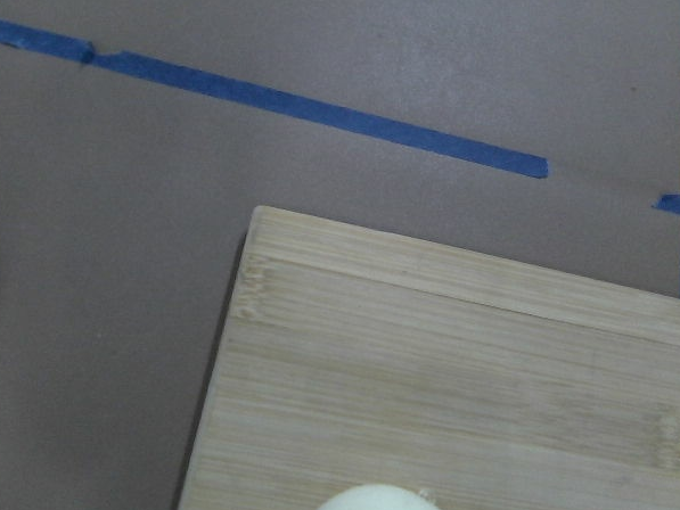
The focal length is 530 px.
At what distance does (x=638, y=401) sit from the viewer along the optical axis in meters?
0.20

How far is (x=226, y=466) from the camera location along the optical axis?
0.17m

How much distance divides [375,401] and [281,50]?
0.15 metres

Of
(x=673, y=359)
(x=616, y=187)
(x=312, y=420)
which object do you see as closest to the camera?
(x=312, y=420)

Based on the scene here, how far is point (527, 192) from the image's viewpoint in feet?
0.74

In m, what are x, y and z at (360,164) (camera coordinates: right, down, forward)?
(0.008, -0.037, 0.217)

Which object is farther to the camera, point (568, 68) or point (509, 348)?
point (568, 68)

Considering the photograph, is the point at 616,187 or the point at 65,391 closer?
the point at 65,391

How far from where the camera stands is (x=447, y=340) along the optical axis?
19.1cm

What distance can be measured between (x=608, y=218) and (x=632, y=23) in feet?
0.34

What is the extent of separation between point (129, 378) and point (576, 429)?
0.16 metres

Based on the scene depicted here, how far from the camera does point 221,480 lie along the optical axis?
0.17m

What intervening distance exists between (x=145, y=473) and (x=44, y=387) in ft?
0.15

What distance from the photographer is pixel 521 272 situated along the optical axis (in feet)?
0.66

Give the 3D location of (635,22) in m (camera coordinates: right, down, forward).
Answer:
(0.145, -0.114, 0.254)

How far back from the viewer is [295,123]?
0.22 metres

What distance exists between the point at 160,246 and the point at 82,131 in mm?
55

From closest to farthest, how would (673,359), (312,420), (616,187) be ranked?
(312,420) < (673,359) < (616,187)

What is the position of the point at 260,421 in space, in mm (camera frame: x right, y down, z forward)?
(-27, 56, 176)

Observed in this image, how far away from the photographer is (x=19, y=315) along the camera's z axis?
0.19 metres

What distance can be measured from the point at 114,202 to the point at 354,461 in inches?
5.06

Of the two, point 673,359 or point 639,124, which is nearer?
point 673,359

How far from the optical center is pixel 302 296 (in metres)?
0.19
